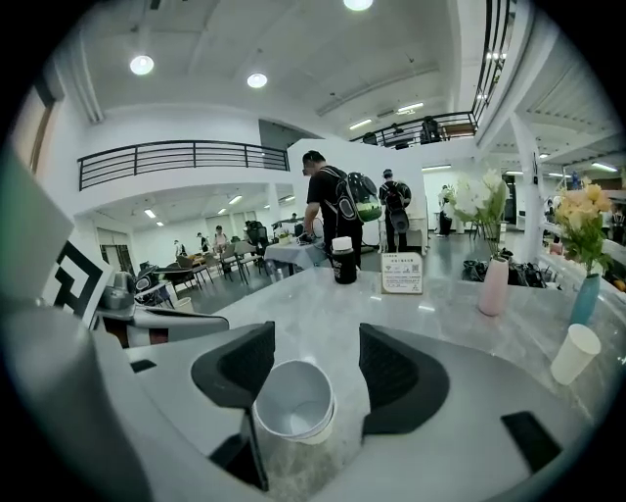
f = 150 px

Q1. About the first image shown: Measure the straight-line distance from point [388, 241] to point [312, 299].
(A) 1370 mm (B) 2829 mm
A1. B

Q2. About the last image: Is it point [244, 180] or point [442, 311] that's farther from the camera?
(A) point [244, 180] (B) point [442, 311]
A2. A

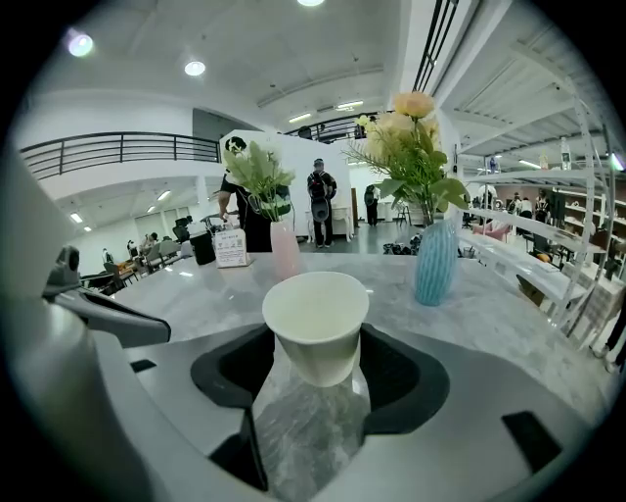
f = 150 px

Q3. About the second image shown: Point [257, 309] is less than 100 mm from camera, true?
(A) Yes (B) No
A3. B

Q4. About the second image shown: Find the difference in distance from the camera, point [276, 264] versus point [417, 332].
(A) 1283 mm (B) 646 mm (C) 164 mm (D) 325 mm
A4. C

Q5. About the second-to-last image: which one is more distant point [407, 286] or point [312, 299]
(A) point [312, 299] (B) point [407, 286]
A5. A

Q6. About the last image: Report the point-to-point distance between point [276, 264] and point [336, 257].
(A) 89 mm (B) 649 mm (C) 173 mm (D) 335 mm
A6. C

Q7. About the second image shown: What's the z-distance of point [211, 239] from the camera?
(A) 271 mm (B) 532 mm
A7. B

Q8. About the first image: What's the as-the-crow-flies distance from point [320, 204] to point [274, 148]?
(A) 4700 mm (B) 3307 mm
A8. A

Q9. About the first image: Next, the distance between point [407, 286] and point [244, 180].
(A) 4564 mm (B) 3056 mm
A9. A

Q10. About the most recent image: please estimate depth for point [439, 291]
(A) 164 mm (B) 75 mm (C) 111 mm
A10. A

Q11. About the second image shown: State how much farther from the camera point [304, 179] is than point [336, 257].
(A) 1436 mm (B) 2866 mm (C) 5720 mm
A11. B

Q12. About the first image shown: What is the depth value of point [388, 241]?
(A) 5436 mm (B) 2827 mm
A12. B

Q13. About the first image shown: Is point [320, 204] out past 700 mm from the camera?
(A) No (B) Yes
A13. B

